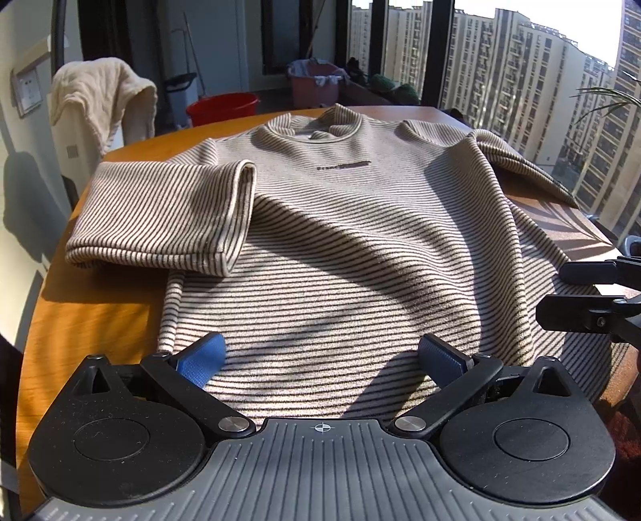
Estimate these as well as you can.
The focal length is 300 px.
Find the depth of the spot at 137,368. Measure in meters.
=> 0.082m, roughly.
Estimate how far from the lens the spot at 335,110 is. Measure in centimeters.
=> Depth: 34.9cm.
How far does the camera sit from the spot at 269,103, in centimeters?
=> Looks like 210.0cm.
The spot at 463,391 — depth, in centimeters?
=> Maybe 7.2cm.
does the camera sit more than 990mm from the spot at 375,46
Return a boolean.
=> true
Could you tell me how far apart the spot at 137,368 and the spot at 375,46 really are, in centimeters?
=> They're about 224.2cm apart.
